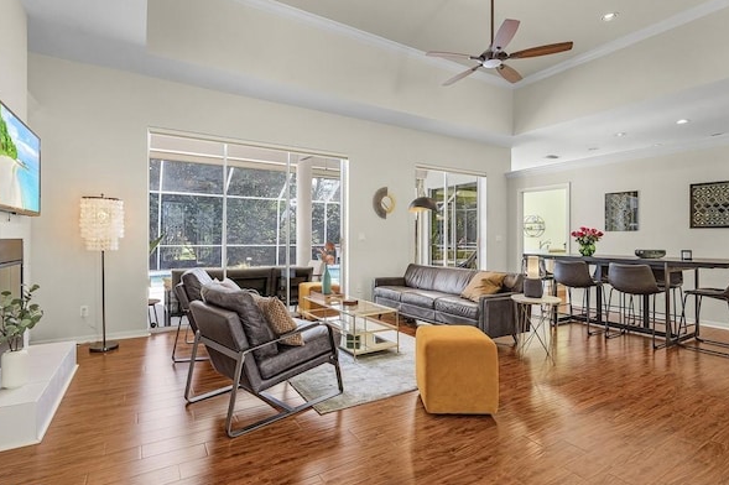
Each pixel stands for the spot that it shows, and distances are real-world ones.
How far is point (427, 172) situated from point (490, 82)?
6.41ft

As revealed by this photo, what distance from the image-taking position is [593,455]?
2278 mm

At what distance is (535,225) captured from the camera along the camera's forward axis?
10532 millimetres

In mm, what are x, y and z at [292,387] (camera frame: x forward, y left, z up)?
(3234, 603, -1219)

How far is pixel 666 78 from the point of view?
4.99 m

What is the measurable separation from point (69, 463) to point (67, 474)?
114mm

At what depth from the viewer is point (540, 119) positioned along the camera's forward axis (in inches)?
263

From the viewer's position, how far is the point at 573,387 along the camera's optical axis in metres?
3.33

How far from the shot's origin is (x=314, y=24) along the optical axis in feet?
17.1

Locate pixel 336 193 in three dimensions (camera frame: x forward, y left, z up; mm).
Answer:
(6554, 486, 826)

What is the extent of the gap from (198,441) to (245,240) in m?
3.65

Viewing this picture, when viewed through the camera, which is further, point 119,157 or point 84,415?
point 119,157

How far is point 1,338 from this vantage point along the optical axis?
243 cm

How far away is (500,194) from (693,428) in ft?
20.5

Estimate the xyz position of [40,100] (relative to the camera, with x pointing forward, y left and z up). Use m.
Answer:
(4.24, 3.60, 1.57)

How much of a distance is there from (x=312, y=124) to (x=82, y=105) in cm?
293

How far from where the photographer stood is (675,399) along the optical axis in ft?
10.2

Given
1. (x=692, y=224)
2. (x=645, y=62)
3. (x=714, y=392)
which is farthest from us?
(x=692, y=224)

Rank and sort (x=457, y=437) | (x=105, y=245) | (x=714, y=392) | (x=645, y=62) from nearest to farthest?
(x=457, y=437) < (x=714, y=392) < (x=105, y=245) < (x=645, y=62)

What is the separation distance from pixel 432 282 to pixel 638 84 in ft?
12.7

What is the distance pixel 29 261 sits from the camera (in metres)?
3.99

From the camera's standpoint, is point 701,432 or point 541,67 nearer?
point 701,432

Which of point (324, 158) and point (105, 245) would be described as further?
point (324, 158)
